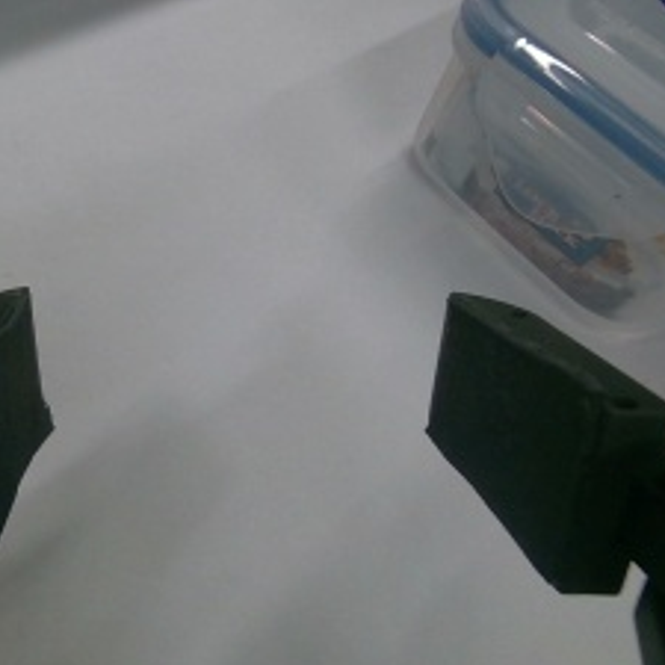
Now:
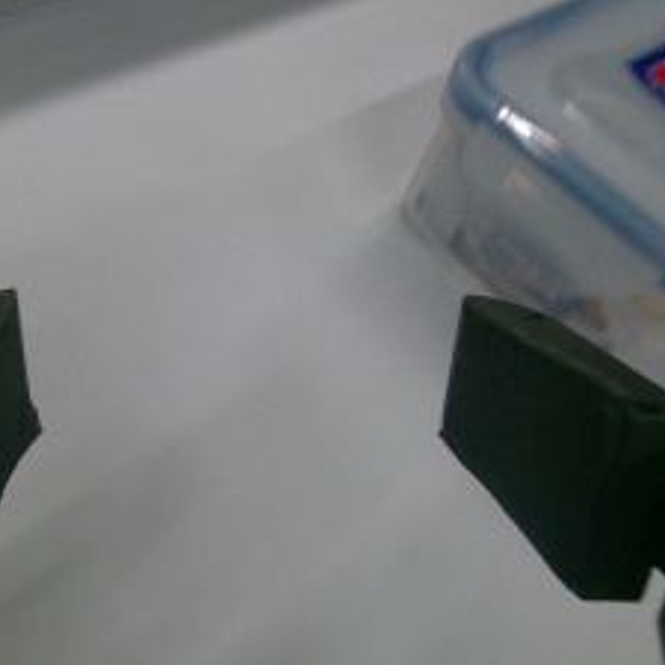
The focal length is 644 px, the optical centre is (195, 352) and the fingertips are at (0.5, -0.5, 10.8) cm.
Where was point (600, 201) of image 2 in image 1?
[625, 133]
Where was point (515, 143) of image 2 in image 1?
[533, 76]
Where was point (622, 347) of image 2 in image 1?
[645, 290]
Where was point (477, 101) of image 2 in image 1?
[492, 32]
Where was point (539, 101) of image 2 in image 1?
[558, 30]
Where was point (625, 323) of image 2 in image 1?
[649, 265]
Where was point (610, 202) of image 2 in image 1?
[636, 135]
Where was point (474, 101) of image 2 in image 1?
[489, 32]
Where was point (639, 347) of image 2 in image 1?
[664, 290]
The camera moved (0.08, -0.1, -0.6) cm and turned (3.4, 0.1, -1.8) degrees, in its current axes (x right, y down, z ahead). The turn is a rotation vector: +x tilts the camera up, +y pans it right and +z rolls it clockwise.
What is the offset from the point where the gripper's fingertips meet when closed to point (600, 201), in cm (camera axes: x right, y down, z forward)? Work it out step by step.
In image 1: (625, 133)
Lens distortion: small
With the camera's turn undone = (625, 133) rotated by (-3.4, -0.1, 1.8) degrees = (622, 188)
Disparity in x = 622 - 600 = 22 px
Pixels from centre = 622 - 195 = 427 px
Depth = (focal length × move right - pixels from centre × move ahead) / disparity = (644 × 0.08 - 427 × (-0.6)) / 22 = (51.52 - (-256.2)) / 22 = 307.72 / 22 = 14.0 cm
Right of the camera = (x - centre x) × depth / focal length = (600 - 195) × 14.0 / 644 = 8.8 cm
Down from the camera = (y - centre y) × depth / focal length = (201 - 352) × 14.0 / 644 = -3.3 cm
From the fingertips = (right, down, depth) - fingertips = (8.8, -3.3, 14.0) - (0.5, -0.5, 10.8) = (8.3, -2.8, 3.2) cm
Would the fingertips close on that exact spot? no
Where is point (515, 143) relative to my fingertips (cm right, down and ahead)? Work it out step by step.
In image 1: (533, 76)
Lens distortion: small
With the camera's turn undone = (533, 76) rotated by (-3.4, -0.1, 1.8) degrees = (532, 131)
Disparity in x = 532 - 515 = 17 px
Pixels from centre = 532 - 195 = 337 px
Depth = (focal length × move right - pixels from centre × move ahead) / disparity = (644 × 0.08 - 337 × (-0.6)) / 17 = (51.52 - (-202.2)) / 17 = 253.72 / 17 = 14.9 cm
Right of the camera = (x - centre x) × depth / focal length = (515 - 195) × 14.9 / 644 = 7.4 cm
Down from the camera = (y - centre y) × depth / focal length = (143 - 352) × 14.9 / 644 = -4.8 cm
From the fingertips = (right, down, depth) - fingertips = (7.4, -4.8, 14.9) - (0.5, -0.5, 10.8) = (6.9, -4.3, 4.1) cm
Would the fingertips close on that exact spot? no
